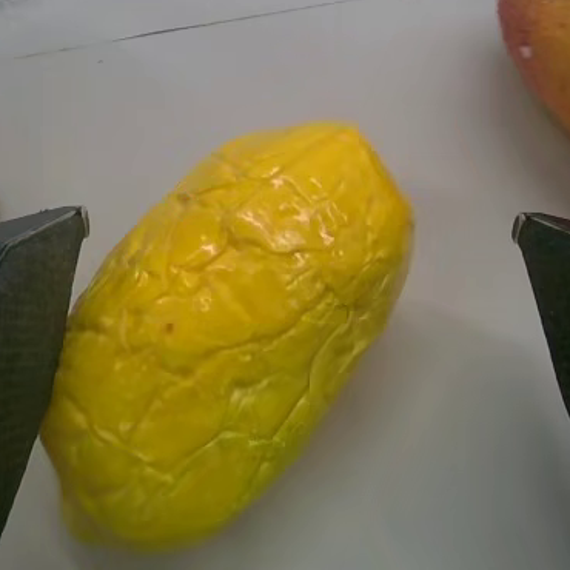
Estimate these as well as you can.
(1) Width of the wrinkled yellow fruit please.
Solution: around 4.1 cm
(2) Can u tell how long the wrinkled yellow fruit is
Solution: around 7.8 cm
